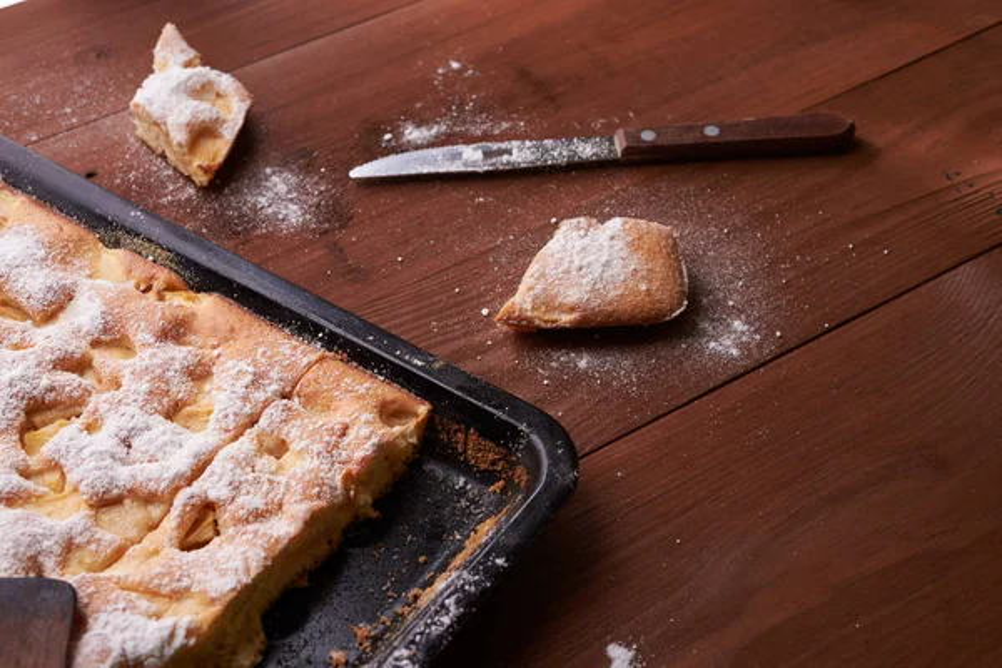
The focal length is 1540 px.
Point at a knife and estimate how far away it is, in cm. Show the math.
Position in the image: (625, 147)
Opposite edges: (349, 172), (850, 132)
Size in pixels = √((850 − 349)² + (172 − 132)²) = 503 px
Physical size ≈ 21.1 cm
Depth = focal length × physical size ÷ size in pixels = 1540 × 21.1 ÷ 503 = 64.6 cm
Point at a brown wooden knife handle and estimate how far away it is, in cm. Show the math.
Position in the image: (738, 139)
Opposite edges: (617, 146), (854, 131)
Size in pixels = √((854 − 617)² + (146 − 131)²) = 237 px
Physical size ≈ 10.0 cm
Depth = focal length × physical size ÷ size in pixels = 1540 × 10.0 ÷ 237 = 65.0 cm
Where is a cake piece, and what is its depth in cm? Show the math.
Position in the image: (600, 278)
Opposite edges: (495, 318), (680, 259)
Size in pixels = √((680 − 495)² + (318 − 259)²) = 194 px
Physical size ≈ 7.5 cm
Depth = focal length × physical size ÷ size in pixels = 1540 × 7.5 ÷ 194 = 59.5 cm
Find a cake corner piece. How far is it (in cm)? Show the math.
Position in the image: (189, 109)
Opposite edges: (164, 25), (211, 179)
Size in pixels = √((211 − 164)² + (179 − 25)²) = 161 px
Physical size ≈ 6.8 cm
Depth = focal length × physical size ÷ size in pixels = 1540 × 6.8 ÷ 161 = 65.0 cm
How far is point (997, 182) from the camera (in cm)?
64.5
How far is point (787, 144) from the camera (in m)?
0.651
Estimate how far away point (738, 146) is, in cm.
64.9
